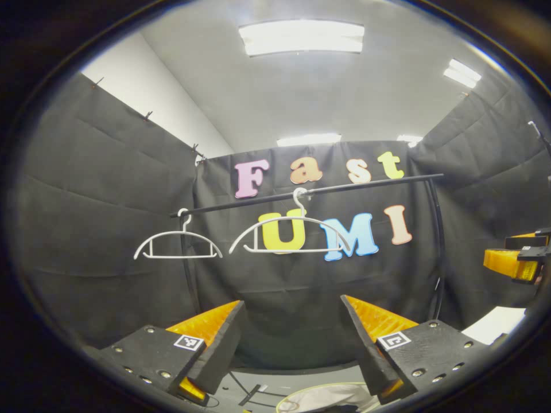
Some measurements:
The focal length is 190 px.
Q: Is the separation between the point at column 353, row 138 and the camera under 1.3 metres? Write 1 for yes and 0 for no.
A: 0
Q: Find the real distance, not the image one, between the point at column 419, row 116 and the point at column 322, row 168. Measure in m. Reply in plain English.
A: As the crow flies, the point at column 419, row 116 to the point at column 322, row 168 is 2.27 metres.
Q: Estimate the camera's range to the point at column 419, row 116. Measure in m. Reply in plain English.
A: Seen from the camera, the point at column 419, row 116 lies at a depth of 1.80 metres.
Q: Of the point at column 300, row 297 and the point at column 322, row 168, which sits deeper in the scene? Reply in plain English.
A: Of the pair the point at column 300, row 297 and the point at column 322, row 168, the one farther out is the point at column 322, row 168.
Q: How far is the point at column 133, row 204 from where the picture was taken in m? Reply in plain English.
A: The point at column 133, row 204 appears at a camera distance of 0.79 metres.
